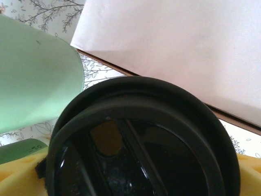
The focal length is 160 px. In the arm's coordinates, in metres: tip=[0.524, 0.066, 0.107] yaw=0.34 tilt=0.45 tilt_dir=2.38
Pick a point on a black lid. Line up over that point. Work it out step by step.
Black lid: pixel (138, 143)
Spot straight below the gripper: (133, 158)
Offset right in the picture ~ 0.009 m
Offset up in the picture ~ 0.020 m
Picture right, in the arm's axes = (cos(yaw), sin(yaw)) = (cos(0.34), sin(0.34)) = (0.943, 0.333)
Picture up, in the arm's axes = (-sin(yaw), cos(yaw)) = (-0.333, 0.943)
Move = offset right * picture right + offset up * picture up = 0.009 * (0.943, 0.333) + 0.020 * (-0.333, 0.943) = (0.002, 0.022) m
Goal = tip + move = (0.524, 0.066) + (0.002, 0.022) = (0.526, 0.088) m
Length of the move = sqrt(0.002**2 + 0.022**2) = 0.022 m
Already lined up (within 0.02 m)? 0.022 >= 0.02, so no
